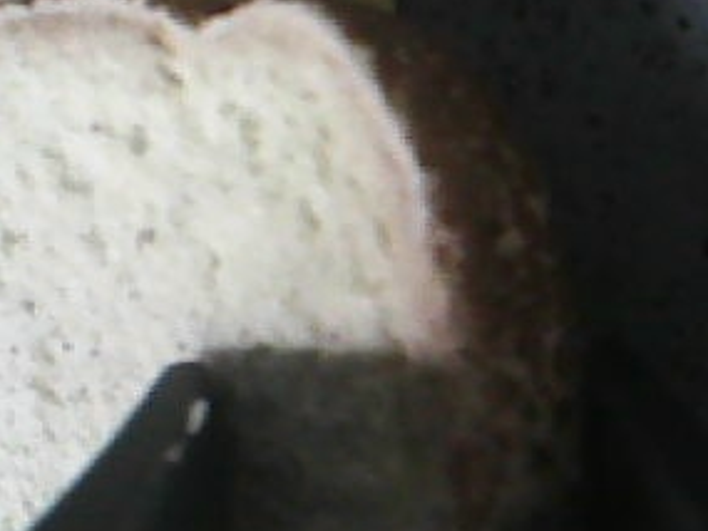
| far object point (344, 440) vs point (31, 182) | Point (31, 182) |
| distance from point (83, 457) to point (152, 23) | 4.9 cm |
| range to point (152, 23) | 12.2 cm |
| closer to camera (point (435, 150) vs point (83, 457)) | Point (435, 150) |
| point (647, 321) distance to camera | 13.5 cm |
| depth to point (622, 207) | 13.6 cm |
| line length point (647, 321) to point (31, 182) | 7.1 cm |
